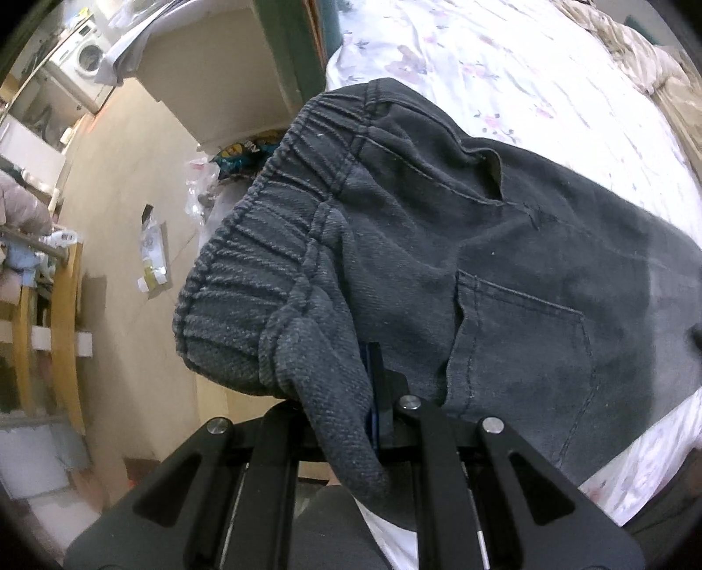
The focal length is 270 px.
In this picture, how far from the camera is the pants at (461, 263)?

About 0.145 m.

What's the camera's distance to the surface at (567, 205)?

About 0.168 m.

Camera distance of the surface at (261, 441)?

About 0.061 m.

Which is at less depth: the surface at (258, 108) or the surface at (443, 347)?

The surface at (443, 347).

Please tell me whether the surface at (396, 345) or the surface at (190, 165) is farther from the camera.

The surface at (190, 165).

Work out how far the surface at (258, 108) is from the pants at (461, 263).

About 0.624 m.

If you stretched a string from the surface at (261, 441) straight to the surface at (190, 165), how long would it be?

About 0.912 m.

